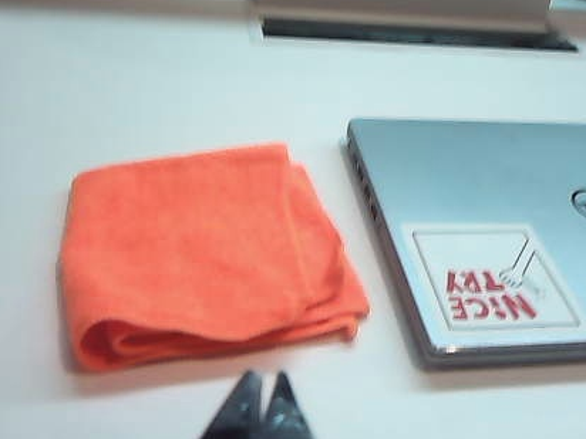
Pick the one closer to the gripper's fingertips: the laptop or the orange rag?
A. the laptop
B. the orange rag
B. the orange rag
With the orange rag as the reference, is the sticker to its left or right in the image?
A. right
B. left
A. right
